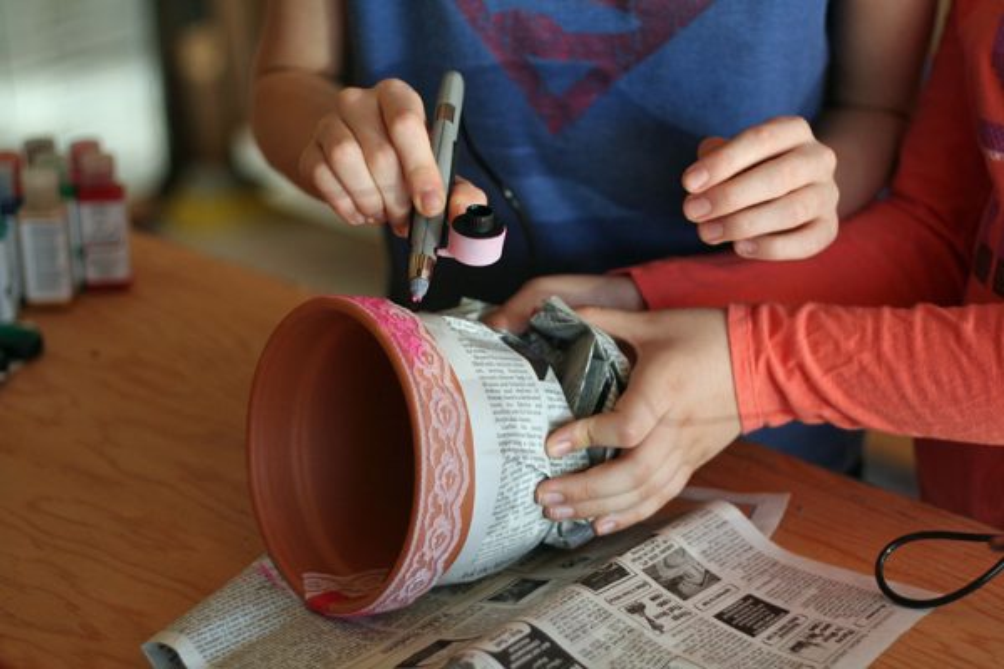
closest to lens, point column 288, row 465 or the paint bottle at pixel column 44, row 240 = point column 288, row 465
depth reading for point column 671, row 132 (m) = 1.40
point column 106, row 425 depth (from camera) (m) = 1.40
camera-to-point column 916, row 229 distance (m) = 1.40
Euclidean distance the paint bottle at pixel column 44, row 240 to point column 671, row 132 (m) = 0.52
